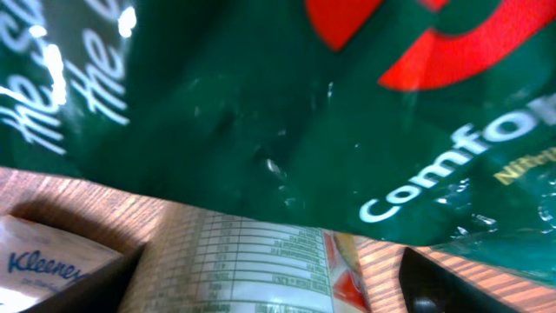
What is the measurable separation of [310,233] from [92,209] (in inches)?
3.60

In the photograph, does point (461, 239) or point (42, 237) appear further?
point (42, 237)

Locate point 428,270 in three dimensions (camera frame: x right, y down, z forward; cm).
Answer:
(4.1, 3.1, 7.5)

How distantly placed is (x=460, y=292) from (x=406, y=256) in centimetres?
2.4

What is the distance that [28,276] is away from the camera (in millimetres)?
98

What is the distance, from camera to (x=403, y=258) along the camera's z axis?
89mm

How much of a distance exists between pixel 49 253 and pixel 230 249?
0.288 ft

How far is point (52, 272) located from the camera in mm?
102

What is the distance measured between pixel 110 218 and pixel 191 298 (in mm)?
78

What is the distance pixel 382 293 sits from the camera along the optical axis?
14.4cm

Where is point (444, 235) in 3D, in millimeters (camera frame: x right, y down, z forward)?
(46, 22, 76)

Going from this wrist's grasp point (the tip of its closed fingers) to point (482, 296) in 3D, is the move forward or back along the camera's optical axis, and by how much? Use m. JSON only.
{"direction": "back", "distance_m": 0.033}

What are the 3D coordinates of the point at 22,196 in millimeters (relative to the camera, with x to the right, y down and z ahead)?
(-97, 15, 107)

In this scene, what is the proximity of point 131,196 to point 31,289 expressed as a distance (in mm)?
45

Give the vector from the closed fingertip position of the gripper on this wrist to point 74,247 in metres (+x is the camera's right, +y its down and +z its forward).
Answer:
(-0.079, 0.001, 0.015)

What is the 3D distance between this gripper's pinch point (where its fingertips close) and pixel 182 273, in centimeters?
4.4

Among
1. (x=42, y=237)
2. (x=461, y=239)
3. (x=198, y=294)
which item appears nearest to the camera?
(x=198, y=294)

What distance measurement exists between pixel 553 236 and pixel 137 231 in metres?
0.14

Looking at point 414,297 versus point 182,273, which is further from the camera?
point 414,297

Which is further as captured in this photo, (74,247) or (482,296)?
(74,247)

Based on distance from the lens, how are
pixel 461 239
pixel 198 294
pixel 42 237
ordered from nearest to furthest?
pixel 198 294, pixel 461 239, pixel 42 237

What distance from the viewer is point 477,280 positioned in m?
0.14

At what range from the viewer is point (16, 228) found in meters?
0.10

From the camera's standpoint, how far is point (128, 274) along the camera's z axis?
7.6 centimetres

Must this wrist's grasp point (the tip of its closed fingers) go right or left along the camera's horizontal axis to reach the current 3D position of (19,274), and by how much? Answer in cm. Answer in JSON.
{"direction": "left", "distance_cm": 8.8}

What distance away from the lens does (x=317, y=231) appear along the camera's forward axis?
71mm

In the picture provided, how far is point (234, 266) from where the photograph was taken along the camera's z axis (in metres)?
0.06
